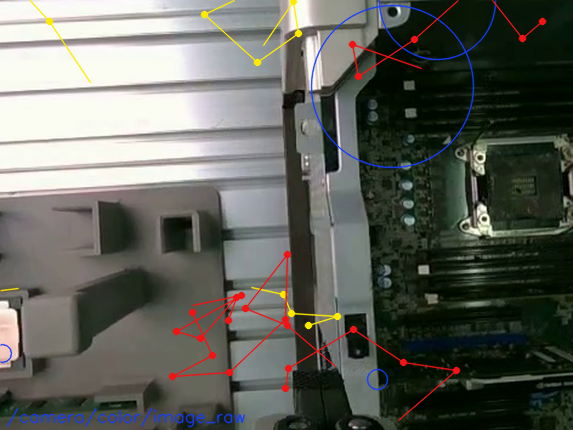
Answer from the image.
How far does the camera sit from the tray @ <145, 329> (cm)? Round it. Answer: 38 cm
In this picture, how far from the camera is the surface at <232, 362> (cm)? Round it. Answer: 38 cm
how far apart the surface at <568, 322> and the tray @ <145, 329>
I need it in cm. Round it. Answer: 33 cm
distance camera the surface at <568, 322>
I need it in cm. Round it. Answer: 37 cm
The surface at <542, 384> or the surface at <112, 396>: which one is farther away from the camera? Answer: the surface at <112, 396>
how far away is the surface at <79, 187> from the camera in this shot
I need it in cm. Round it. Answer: 38 cm
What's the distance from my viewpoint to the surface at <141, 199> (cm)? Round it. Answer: 38 cm
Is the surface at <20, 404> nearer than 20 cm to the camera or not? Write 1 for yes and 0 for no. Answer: 0
